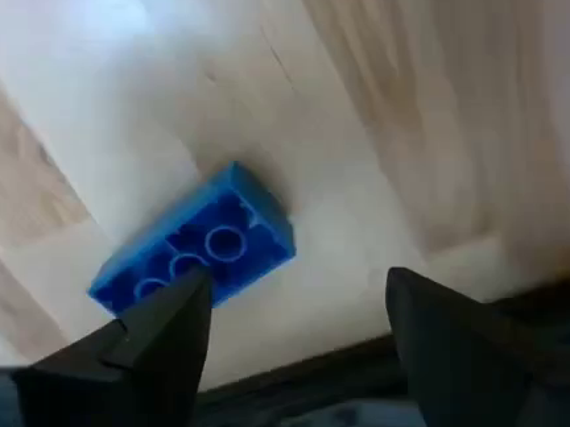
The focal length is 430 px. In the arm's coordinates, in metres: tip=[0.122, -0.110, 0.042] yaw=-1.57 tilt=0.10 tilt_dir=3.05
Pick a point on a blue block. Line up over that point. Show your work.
Blue block: pixel (226, 229)
Going straight down, the gripper lands at: (294, 208)
Gap right in the image ≈ -0.023 m
Gap up in the image ≈ 0.002 m
Image right, in the arm's axes = (cos(yaw), sin(yaw)) = (cos(-1.57), sin(-1.57)) = (0.001, -1.000)
Image up, in the arm's axes = (-sin(yaw), cos(yaw)) = (1.000, 0.001)
Move = gap right · image right + gap up · image up = -0.023 · (0.001, -1.000) + 0.002 · (1.000, 0.001) = (0.002, 0.023) m
New position = tip + move = (0.122, -0.110) + (0.002, 0.023) = (0.124, -0.087) m
Length of the move = √(0.002² + 0.023²) = 0.023 m
Lined up before moving (within 0.02 m)? 0.023 ≥ 0.02, so no
